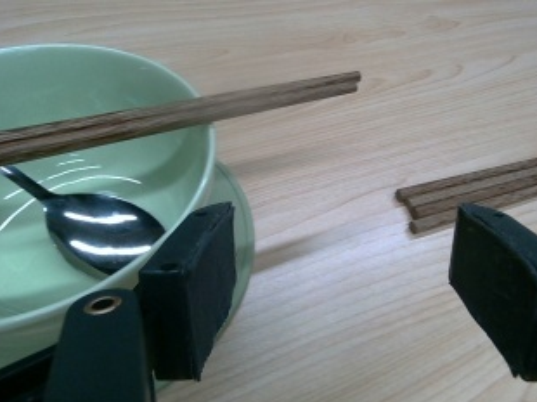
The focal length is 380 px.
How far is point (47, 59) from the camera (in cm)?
15.7
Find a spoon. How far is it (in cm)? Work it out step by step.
Position in the image: (103, 231)
Edge pixels: (63, 253), (83, 194)
Size in pixels = √((83 − 63)² + (253 − 194)²) = 62 px
Physical size ≈ 2.5 cm
Depth = focal length × physical size / size in pixels = 380 × 2.5 / 62 = 15.3 cm
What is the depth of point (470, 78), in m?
0.31
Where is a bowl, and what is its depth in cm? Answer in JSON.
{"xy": [11, 285], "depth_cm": 15.3}
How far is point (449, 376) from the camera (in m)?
0.17
